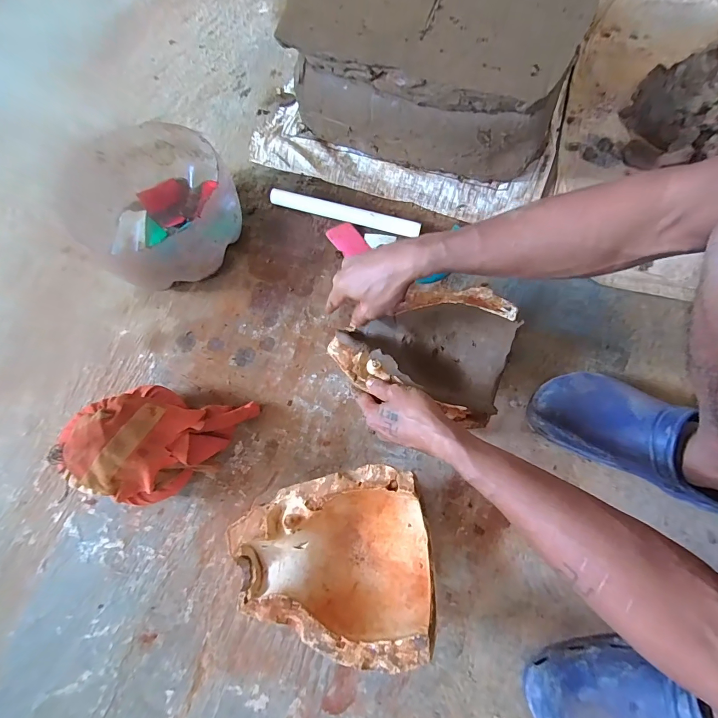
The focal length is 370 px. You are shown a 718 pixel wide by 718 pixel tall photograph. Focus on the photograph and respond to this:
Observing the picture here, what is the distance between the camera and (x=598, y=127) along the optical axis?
2.181ft

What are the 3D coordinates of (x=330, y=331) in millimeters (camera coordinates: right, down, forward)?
(-44, -42, 580)

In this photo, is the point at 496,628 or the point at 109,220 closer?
the point at 496,628

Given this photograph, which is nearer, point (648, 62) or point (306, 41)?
point (306, 41)

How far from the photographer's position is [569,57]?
494 millimetres

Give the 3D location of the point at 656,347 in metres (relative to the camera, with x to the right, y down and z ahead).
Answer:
(0.424, -0.016, 0.533)

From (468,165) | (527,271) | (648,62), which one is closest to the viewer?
(527,271)

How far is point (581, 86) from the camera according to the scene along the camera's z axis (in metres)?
0.703

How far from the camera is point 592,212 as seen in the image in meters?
0.327

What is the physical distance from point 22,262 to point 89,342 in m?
0.224

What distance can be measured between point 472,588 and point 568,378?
0.293m

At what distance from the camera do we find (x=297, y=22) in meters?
0.541

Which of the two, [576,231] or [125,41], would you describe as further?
[125,41]

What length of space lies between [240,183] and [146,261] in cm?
27.3

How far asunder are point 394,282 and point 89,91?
806mm

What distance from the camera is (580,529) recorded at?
0.983 feet

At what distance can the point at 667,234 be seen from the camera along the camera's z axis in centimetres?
31.1

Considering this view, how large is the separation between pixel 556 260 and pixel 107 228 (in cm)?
70.0

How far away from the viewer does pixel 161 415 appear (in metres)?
0.449

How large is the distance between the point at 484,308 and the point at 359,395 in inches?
7.91

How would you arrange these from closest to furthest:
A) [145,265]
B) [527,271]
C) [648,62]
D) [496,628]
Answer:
[527,271]
[496,628]
[145,265]
[648,62]

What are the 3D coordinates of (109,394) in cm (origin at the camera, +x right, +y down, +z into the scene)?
(-37.2, 5.3, 55.7)

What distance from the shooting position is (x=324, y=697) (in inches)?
17.16
